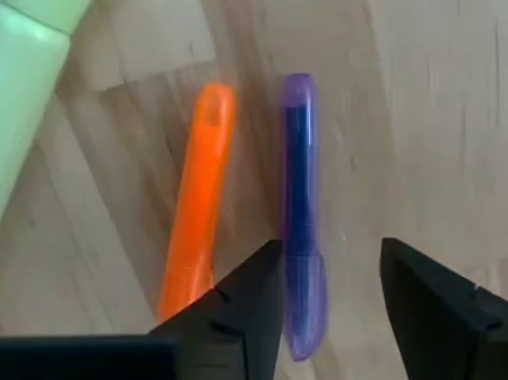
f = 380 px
**If the green marker at (32, 18) were pushed to the left in the image, would it end up nearer the photo's centre?**
No.

**Which direction, left or right, is a sideways-moving arm going if it passes over the green marker at (32, 18) before the purple highlighter at (302, 258)?**
Right.

